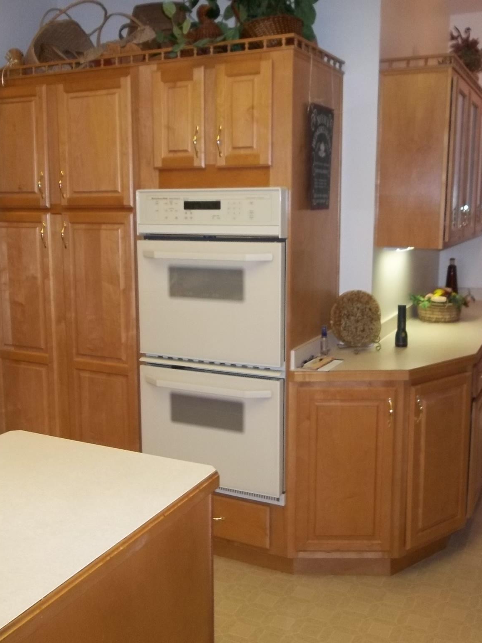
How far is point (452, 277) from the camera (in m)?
4.192
